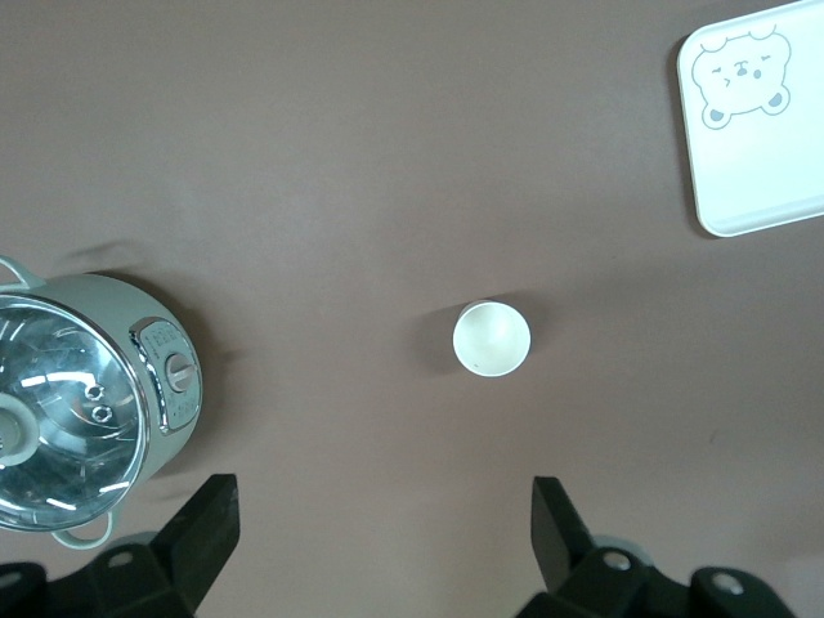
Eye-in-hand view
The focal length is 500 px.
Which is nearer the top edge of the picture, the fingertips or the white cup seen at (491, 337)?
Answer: the white cup seen at (491, 337)
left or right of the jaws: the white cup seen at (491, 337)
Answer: right
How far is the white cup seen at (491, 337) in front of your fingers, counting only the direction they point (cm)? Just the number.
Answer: 39.6
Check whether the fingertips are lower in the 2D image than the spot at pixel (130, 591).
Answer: no
